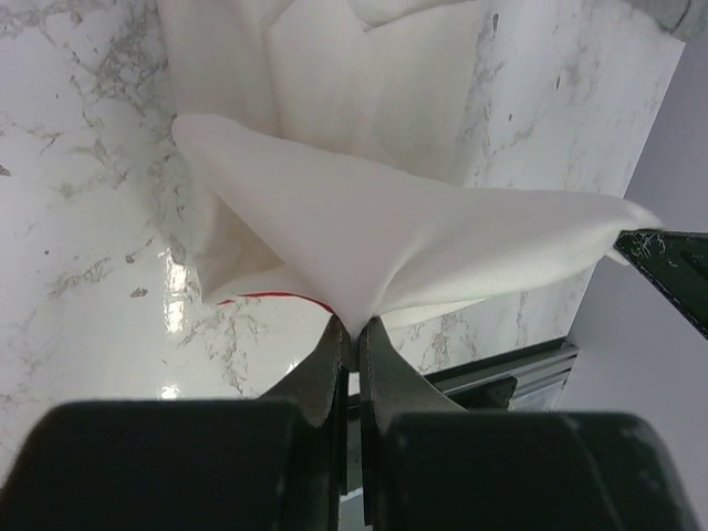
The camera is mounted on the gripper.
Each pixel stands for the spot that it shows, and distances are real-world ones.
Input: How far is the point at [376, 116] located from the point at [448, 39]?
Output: 0.095 m
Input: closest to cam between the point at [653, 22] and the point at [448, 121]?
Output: the point at [448, 121]
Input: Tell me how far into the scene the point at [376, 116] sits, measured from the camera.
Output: 0.344 m
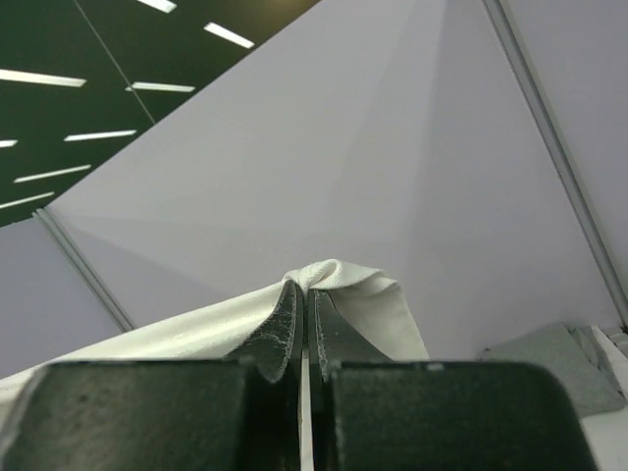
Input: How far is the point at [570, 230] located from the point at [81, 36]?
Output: 2.075 m
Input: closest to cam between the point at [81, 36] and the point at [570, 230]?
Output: the point at [570, 230]
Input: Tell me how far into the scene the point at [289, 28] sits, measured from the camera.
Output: 0.804 m
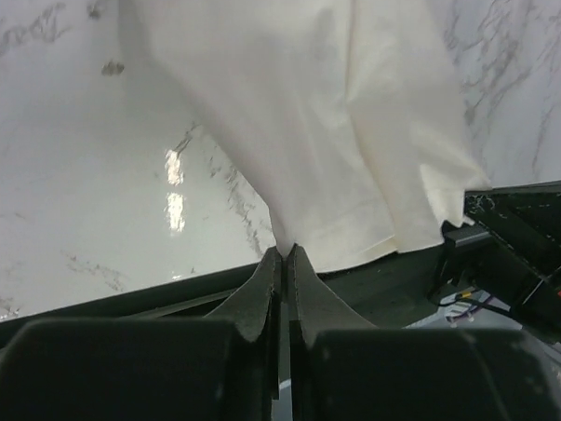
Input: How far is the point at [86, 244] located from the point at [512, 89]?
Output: 0.418 m
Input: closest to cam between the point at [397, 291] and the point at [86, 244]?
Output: the point at [86, 244]
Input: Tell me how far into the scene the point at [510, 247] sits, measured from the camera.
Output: 0.249 m
